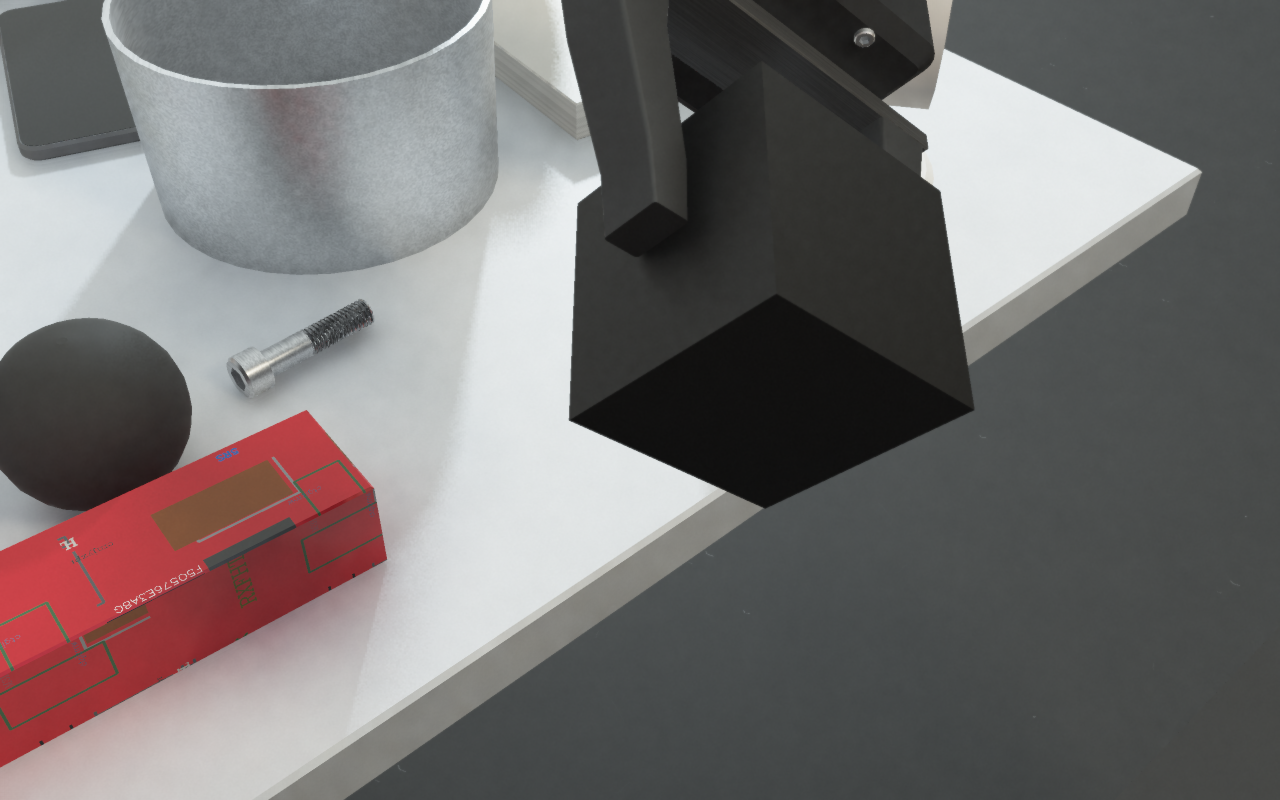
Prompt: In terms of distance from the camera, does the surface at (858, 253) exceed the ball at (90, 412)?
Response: no

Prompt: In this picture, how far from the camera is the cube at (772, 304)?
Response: 22.8 centimeters

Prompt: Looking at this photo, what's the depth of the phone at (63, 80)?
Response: 69.0 centimeters

